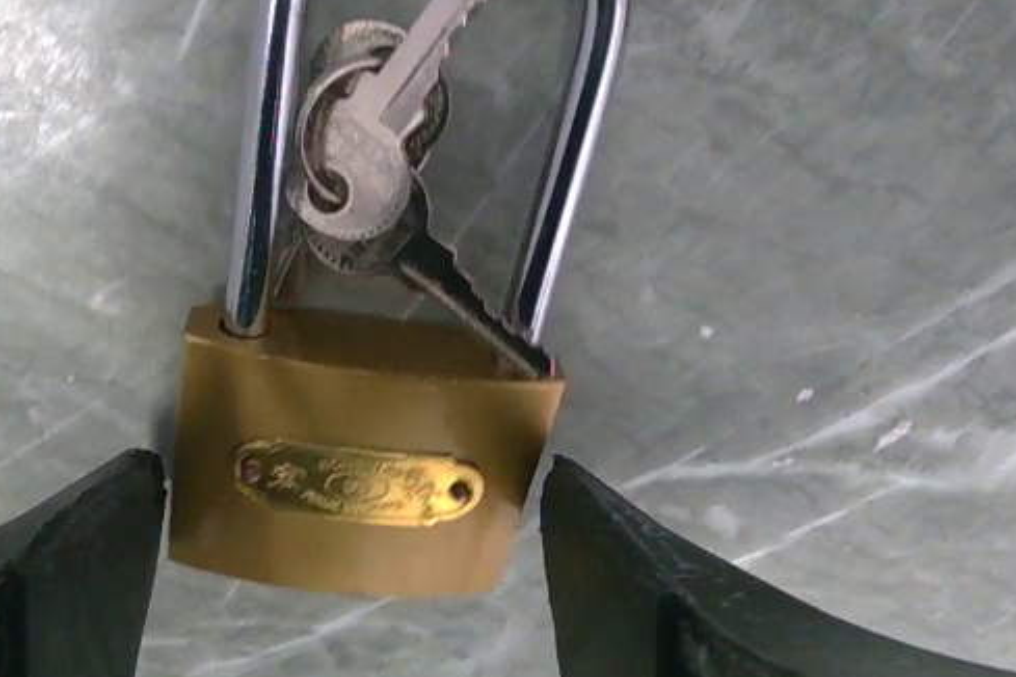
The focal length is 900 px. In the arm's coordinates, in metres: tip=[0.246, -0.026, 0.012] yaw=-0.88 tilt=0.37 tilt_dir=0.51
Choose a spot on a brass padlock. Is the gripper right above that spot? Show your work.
Brass padlock: at (362, 430)
Where the gripper would land: (351, 469)
Offset right in the picture ≈ 0.002 m
Offset up in the picture ≈ 0.015 m
Picture right, in the arm's axes = (cos(yaw), sin(yaw)) = (cos(-0.88), sin(-0.88)) = (0.637, -0.771)
Picture up, in the arm's axes = (-sin(yaw), cos(yaw)) = (0.771, 0.637)
Move = offset right * picture right + offset up * picture up = 0.002 * (0.637, -0.771) + 0.015 * (0.771, 0.637) = (0.013, 0.008) m
Goal = tip + move = (0.246, -0.026) + (0.013, 0.008) = (0.259, -0.018) m
Distance to move = sqrt(0.013^2 + 0.008^2) = 0.015 m
Lined up (within 0.02 m)? 0.015 < 0.02, so yes
